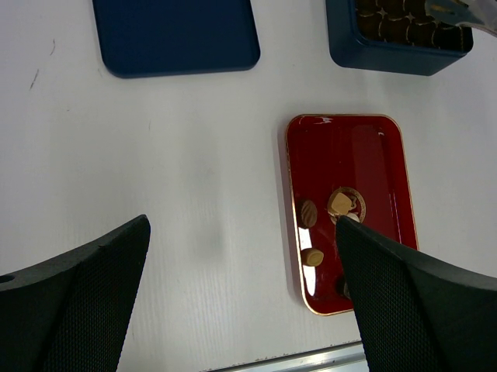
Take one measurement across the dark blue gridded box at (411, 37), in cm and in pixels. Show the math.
True size ≈ 19.3 cm
Edges: (328, 37), (471, 37)
Apparent size = 471 − 328 = 143 px
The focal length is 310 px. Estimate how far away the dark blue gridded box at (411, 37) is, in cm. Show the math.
Depth = focal length × true size ÷ apparent size = 310 × 19.3 ÷ 143 = 41.8 cm
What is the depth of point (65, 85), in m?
0.32
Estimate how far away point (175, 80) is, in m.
0.35
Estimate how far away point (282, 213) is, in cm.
36.6
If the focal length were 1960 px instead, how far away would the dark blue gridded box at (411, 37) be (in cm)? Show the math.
Depth = focal length × true size ÷ apparent size = 1960 × 19.3 ÷ 143 = 264.5 cm
